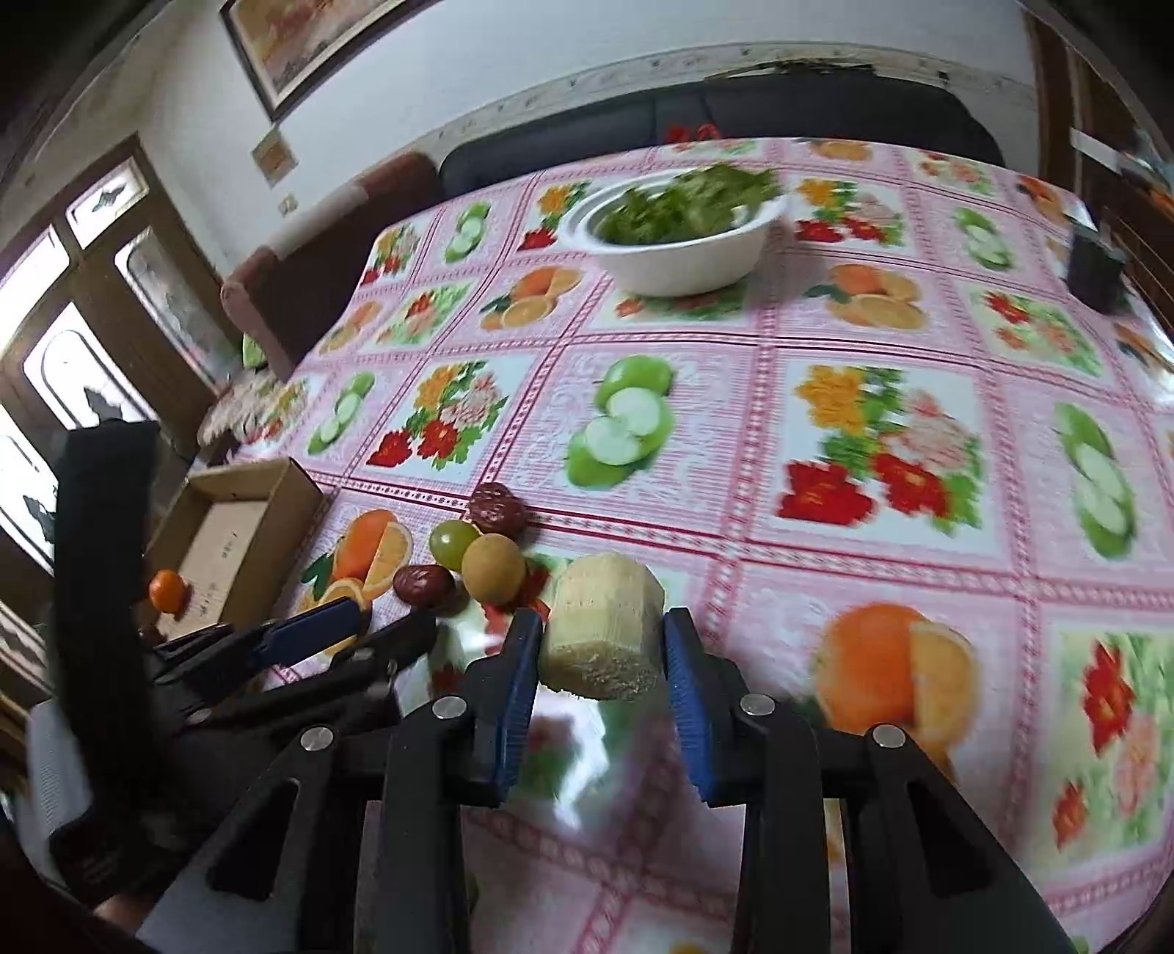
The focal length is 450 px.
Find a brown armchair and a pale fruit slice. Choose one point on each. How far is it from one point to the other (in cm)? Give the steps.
Brown armchair: pixel (287, 293), depth ≈ 100.5 cm
Pale fruit slice: pixel (601, 647), depth ≈ 10.5 cm
Offset across the image ≈ 114.8 cm
Depth offset = 100.5 - 10.5 = 90.0 cm
Distance = sqrt(offset across the image^2 + depth offset^2) = sqrt(114.8^2 + 90.0^2) = 145.9 cm
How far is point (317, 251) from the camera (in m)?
1.05
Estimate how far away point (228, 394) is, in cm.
194.9
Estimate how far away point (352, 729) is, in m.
0.09
